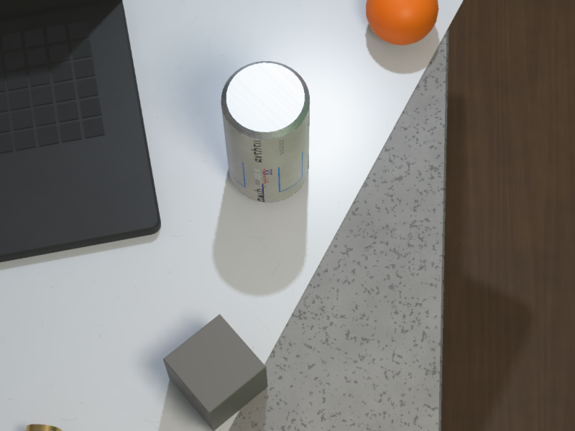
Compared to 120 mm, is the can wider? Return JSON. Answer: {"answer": false}
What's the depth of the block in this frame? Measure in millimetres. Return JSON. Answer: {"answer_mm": 957}
